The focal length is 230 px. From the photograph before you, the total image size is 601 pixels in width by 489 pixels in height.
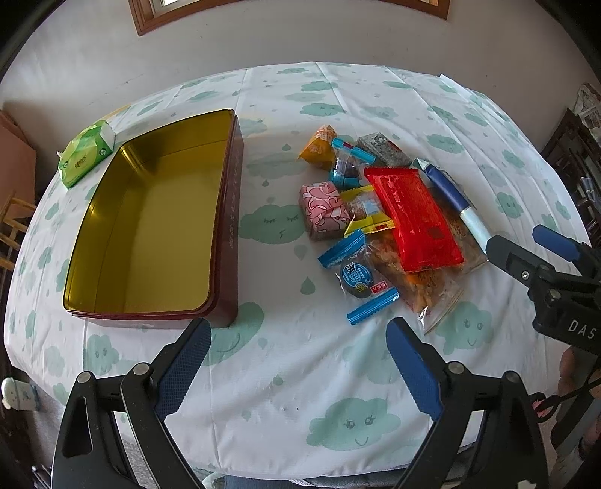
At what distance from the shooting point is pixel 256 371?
15.6cm

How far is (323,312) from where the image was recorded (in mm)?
175

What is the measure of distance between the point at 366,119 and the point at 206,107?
0.919 feet

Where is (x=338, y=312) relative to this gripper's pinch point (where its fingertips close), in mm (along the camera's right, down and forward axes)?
(31, 9, 43)

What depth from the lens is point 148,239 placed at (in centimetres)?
21.2

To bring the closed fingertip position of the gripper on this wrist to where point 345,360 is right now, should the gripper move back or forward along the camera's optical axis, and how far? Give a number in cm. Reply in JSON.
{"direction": "forward", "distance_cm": 2.7}

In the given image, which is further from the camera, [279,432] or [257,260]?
[257,260]

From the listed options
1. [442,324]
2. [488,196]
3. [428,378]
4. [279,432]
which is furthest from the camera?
[488,196]

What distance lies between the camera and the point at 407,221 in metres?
0.17

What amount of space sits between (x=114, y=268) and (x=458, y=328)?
34.8 centimetres

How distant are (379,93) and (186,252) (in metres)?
0.41

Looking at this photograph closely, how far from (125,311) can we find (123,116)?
1.821ft

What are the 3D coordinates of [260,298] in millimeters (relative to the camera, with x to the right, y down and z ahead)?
(-30, 34, 181)

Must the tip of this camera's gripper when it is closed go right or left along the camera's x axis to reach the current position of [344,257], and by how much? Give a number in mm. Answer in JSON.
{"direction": "right", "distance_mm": 35}

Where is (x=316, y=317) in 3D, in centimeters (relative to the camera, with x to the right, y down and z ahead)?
(1.3, 4.7, 17.3)

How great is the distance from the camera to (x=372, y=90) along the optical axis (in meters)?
0.34

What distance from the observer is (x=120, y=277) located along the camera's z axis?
19.3 cm

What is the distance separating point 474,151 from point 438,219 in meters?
0.23

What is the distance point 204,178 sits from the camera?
9.63 inches

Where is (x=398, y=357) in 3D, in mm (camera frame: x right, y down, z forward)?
(46, 47, 93)

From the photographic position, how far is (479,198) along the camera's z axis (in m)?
0.22

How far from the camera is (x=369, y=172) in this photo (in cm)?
20.1

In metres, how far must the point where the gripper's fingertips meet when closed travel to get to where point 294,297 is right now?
0.05

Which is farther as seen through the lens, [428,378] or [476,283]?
[476,283]

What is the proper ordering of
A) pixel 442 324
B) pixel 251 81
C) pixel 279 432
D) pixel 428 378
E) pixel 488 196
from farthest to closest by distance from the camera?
pixel 251 81, pixel 488 196, pixel 442 324, pixel 279 432, pixel 428 378

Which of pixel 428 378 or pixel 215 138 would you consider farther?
pixel 215 138

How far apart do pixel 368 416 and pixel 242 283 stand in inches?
5.79
